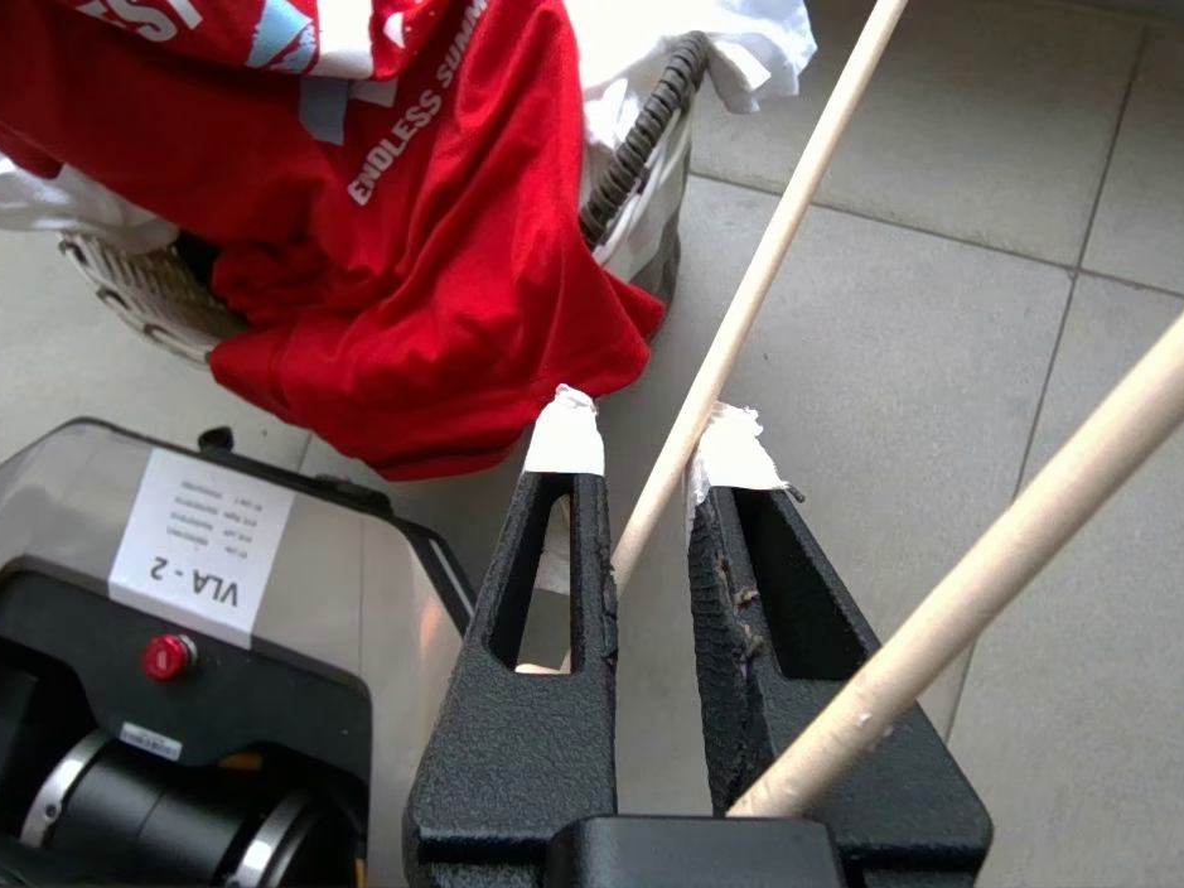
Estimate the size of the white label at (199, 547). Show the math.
True span ≈ 9.5 cm
Endpoints: (175, 622), (226, 470)
Span in the image = √((226 - 175)² + (622 - 470)²) = 160 px
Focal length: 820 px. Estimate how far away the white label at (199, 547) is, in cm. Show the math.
Depth = focal length × true span / span in the image = 820 × 9.5 / 160 = 48.7 cm
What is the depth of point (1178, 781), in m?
0.611
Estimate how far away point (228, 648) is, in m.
0.487
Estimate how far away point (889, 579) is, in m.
0.666
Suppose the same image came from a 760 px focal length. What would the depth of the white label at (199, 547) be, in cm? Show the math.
Depth = focal length × true span / span in the image = 760 × 9.5 / 160 = 45.1 cm
